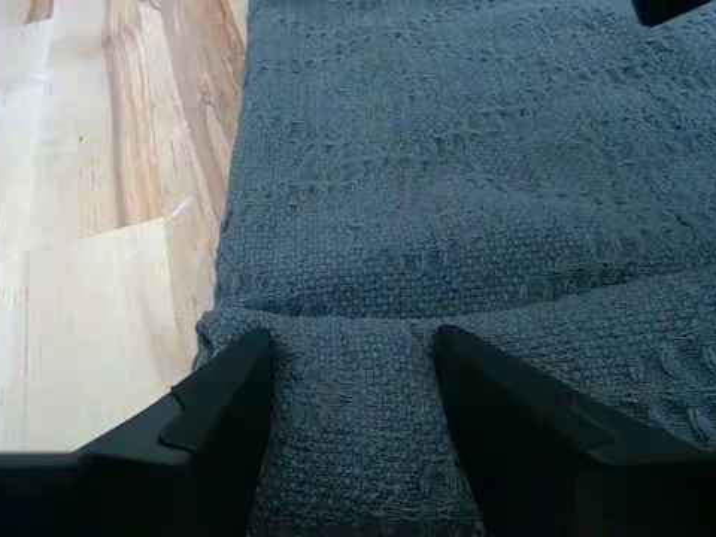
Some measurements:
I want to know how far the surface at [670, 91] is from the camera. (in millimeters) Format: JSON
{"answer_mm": 152}
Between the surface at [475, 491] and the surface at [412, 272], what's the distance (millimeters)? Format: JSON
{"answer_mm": 48}
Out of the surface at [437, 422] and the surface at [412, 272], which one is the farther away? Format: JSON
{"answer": "surface at [412, 272]"}
